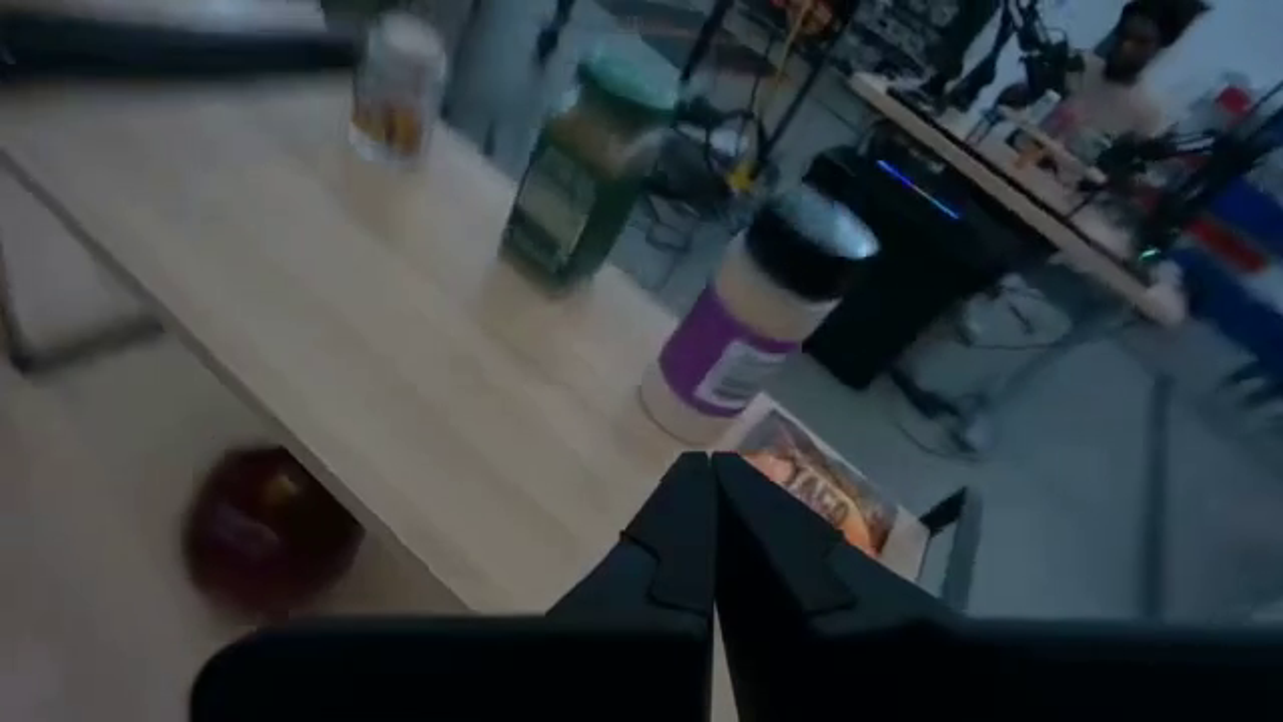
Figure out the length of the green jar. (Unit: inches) 4.0 in
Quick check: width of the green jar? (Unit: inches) 1.9 in
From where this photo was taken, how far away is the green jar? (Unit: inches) 10.6 in
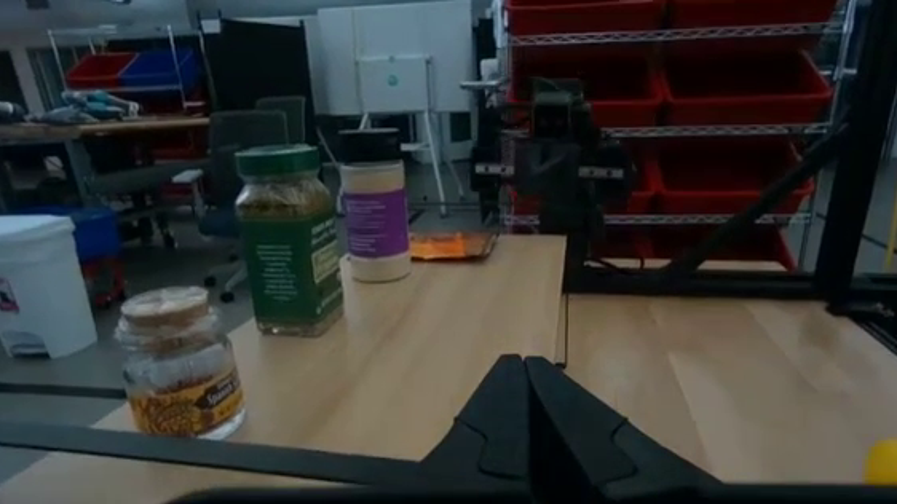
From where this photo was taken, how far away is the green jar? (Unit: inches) 11.6 in
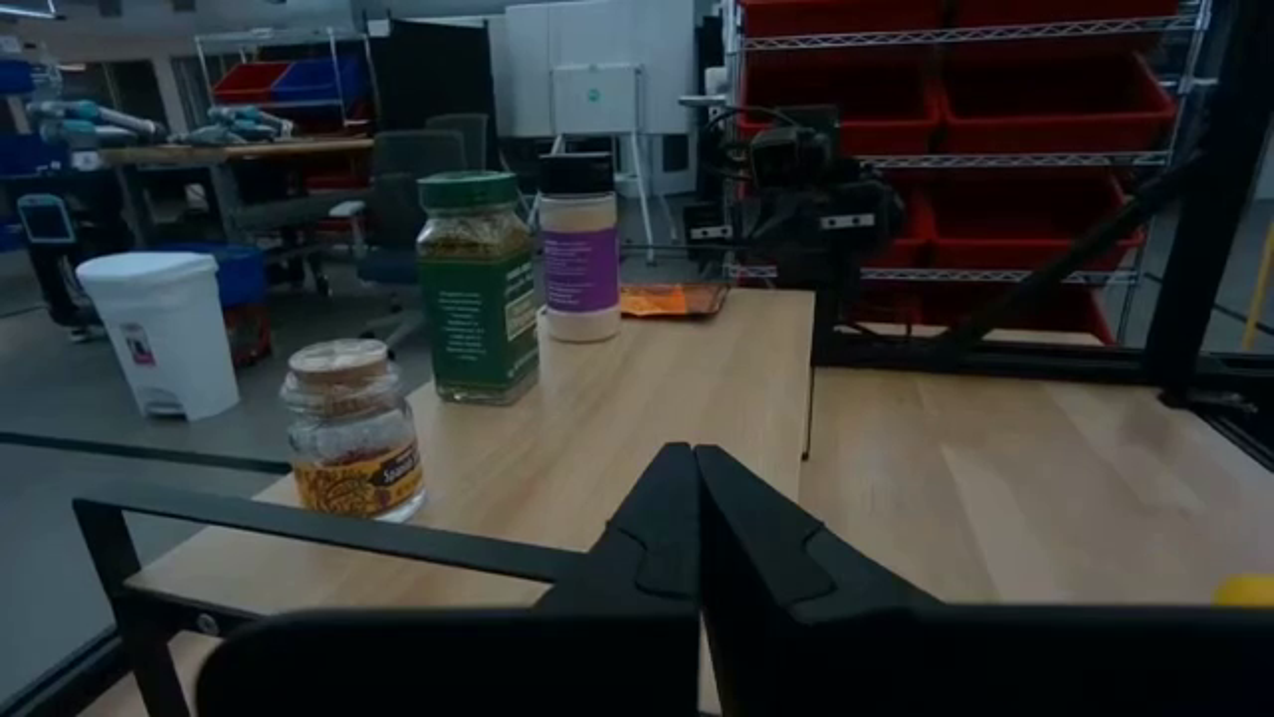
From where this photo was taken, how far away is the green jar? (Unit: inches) 11.8 in
